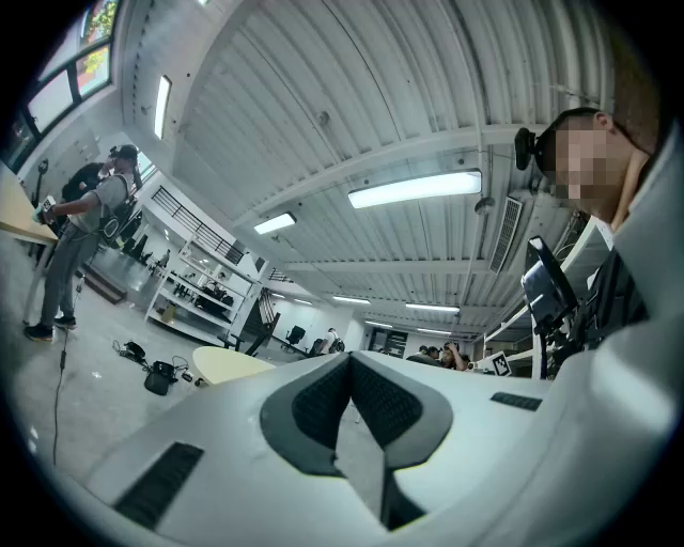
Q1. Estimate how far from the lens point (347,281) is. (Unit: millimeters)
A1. 4598 mm

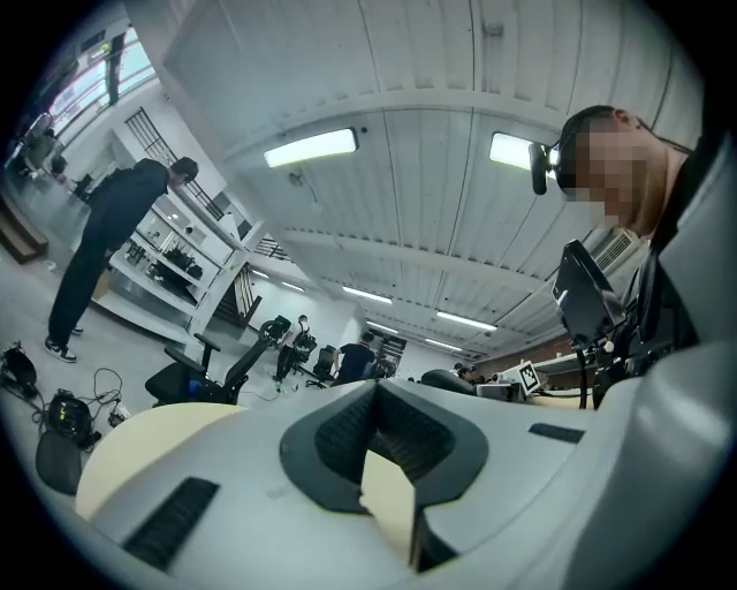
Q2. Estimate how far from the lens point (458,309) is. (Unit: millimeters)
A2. 3759 mm

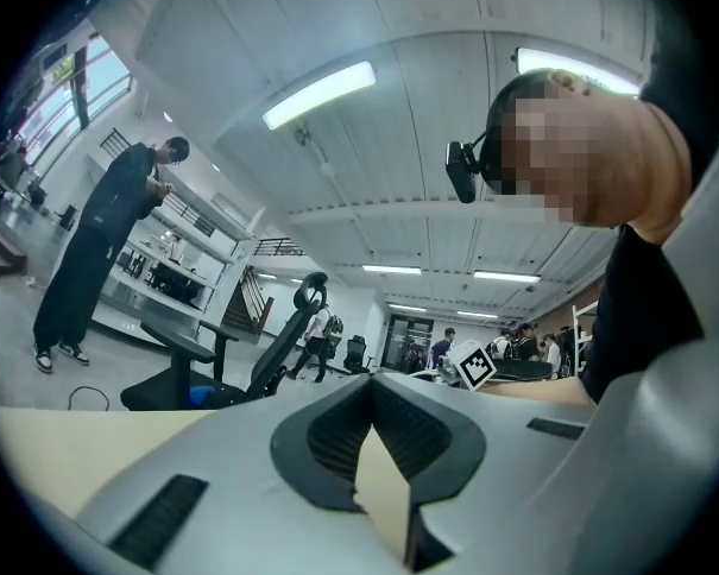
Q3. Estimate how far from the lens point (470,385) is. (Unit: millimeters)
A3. 242 mm

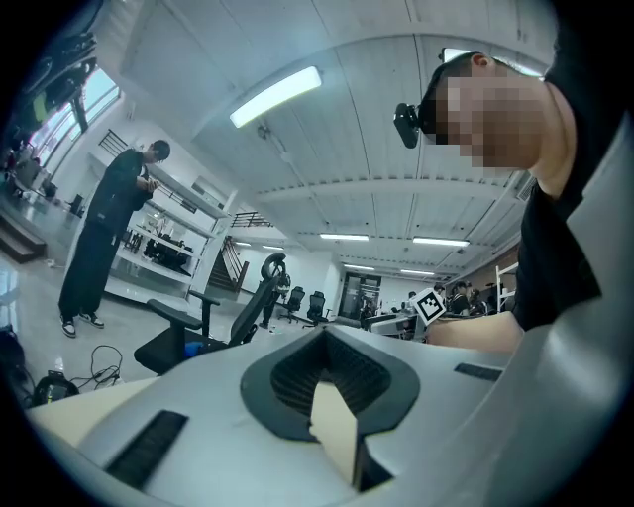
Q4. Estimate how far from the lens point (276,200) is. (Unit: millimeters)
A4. 3155 mm

